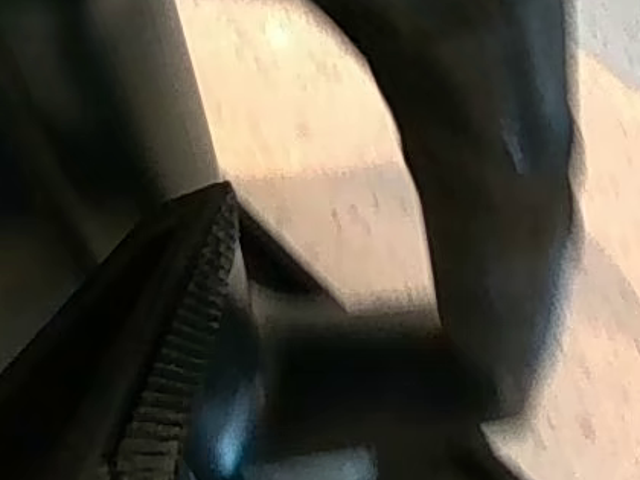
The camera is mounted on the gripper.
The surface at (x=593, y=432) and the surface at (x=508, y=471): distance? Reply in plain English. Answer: My estimate is 3.3 cm.
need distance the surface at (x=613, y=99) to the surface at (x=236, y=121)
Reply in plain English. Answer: Roughly 12.0 cm in a straight line.
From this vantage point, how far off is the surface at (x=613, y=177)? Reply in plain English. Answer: 29.6 cm, roughly.
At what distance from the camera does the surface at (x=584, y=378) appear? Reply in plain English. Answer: Around 25.7 cm.
